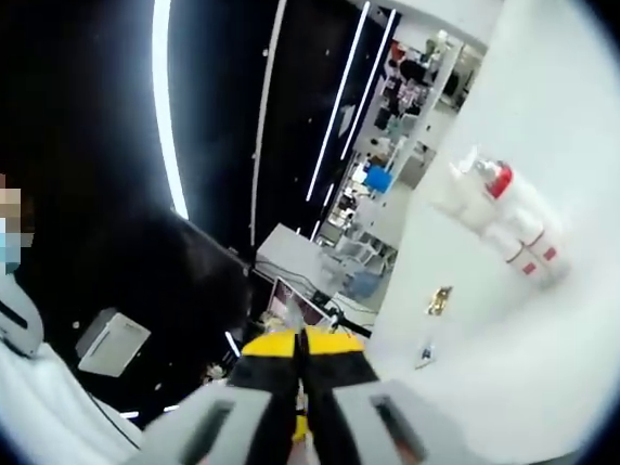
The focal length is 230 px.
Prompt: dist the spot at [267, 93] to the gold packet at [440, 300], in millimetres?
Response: 2955 millimetres

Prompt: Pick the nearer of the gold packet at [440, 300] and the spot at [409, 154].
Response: the gold packet at [440, 300]

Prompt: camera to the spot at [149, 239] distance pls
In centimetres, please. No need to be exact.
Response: 216 centimetres

